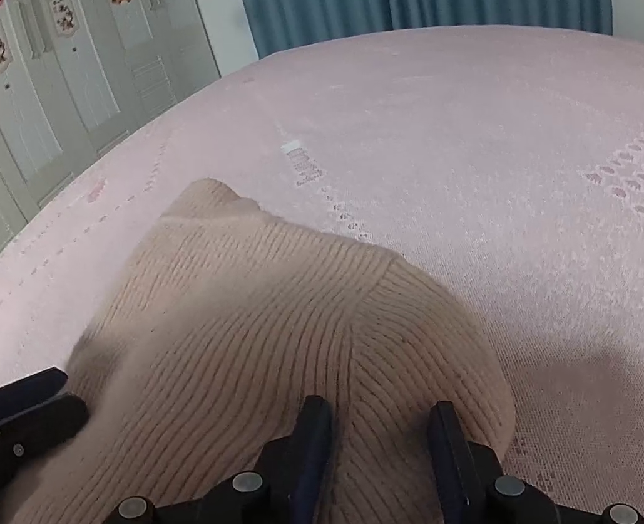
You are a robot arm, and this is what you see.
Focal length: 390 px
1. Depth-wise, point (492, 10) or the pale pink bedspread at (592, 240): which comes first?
Pretty sure it's the pale pink bedspread at (592, 240).
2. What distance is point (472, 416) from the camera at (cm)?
11.5 cm from the camera.
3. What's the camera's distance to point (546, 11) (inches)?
The camera is 50.4 in from point (546, 11).
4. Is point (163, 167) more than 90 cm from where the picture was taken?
Nope
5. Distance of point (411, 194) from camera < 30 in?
Yep
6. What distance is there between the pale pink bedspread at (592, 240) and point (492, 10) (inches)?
Around 66.7 in, point to point.
